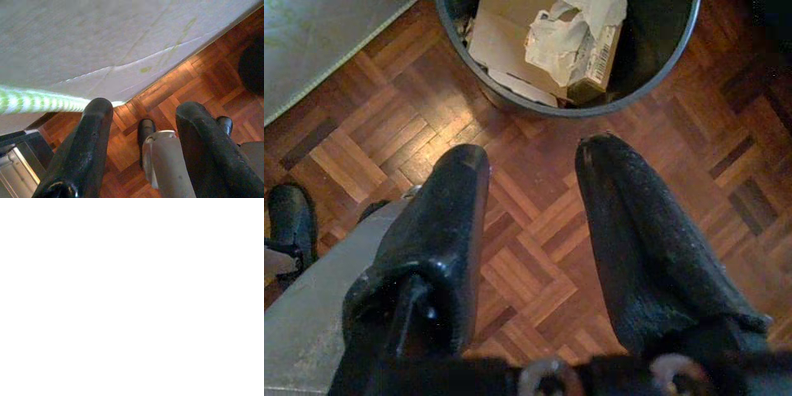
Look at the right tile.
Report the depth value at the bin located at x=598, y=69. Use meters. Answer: Around 0.461 m.
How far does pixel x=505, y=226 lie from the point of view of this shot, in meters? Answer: Looks like 0.665 m.
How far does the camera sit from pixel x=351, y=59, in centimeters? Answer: The depth is 58.1 cm.
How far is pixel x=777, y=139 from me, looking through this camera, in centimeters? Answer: About 71.5 cm.
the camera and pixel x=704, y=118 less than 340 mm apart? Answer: no
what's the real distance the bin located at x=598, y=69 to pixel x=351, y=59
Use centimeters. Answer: I'd say 42.8 cm.
